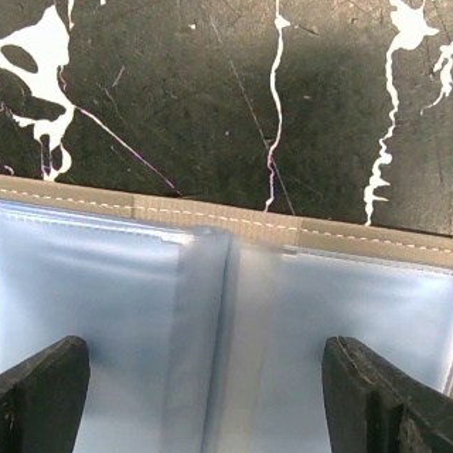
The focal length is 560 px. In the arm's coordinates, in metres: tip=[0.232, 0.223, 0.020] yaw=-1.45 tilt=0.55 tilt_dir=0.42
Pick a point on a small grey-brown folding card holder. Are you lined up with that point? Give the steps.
Small grey-brown folding card holder: at (207, 307)
Spot straight below the gripper: (210, 333)
Error right in the image ≈ -0.001 m
Error up in the image ≈ 0.008 m
Image right, in the arm's axes = (cos(yaw), sin(yaw)) = (cos(-1.45), sin(-1.45)) = (0.121, -0.993)
Image up, in the arm's axes = (-sin(yaw), cos(yaw)) = (0.993, 0.121)
Move = error right · image right + error up · image up = -0.001 · (0.121, -0.993) + 0.008 · (0.993, 0.121) = (0.008, 0.002) m
Goal = tip + move = (0.232, 0.223) + (0.008, 0.002) = (0.240, 0.225) m
Length of the move = √(0.008² + 0.002²) = 0.008 m
Lined up (within 0.02 m)? 0.008 < 0.02, so yes
